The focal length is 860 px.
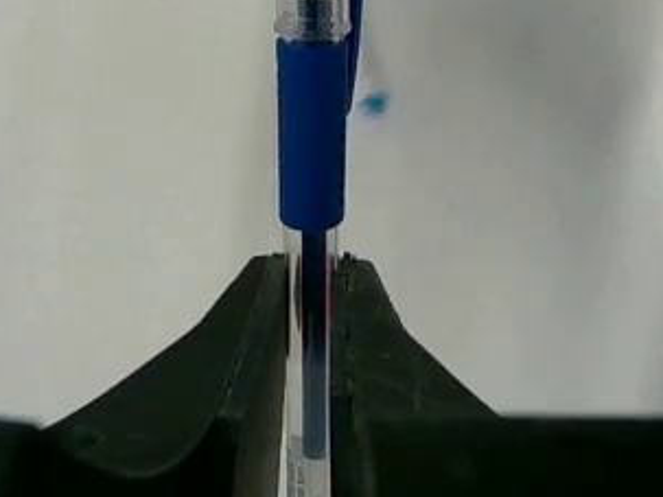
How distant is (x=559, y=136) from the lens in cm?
38.0

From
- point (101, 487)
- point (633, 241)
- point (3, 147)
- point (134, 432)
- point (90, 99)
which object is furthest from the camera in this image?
point (3, 147)

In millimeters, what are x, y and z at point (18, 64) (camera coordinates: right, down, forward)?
(-208, -122, 561)

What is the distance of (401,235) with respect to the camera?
1.385ft

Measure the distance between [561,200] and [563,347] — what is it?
0.065 metres

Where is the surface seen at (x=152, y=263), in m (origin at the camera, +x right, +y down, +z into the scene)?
(-0.105, 0.008, 0.505)

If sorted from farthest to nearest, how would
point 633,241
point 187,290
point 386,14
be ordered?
point 187,290 > point 386,14 > point 633,241

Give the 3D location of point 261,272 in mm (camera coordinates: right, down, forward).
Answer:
(-11, 4, 136)

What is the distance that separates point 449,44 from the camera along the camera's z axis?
15.95 inches

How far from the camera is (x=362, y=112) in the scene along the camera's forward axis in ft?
1.414

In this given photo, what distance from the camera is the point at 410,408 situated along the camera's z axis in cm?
8.4

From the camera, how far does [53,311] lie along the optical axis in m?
0.548

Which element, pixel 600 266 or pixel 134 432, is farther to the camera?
pixel 600 266

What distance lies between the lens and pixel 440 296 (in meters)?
0.412

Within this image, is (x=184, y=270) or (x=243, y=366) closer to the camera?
(x=243, y=366)

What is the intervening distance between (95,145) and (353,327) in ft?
1.476

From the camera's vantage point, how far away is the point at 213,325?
11.1cm

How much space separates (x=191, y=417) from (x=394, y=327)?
0.034m

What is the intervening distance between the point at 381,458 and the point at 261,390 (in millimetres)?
62

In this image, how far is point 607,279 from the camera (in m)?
0.372

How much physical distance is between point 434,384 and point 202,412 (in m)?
0.024

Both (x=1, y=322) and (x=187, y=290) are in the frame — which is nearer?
(x=187, y=290)

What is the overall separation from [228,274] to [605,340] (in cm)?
20.5
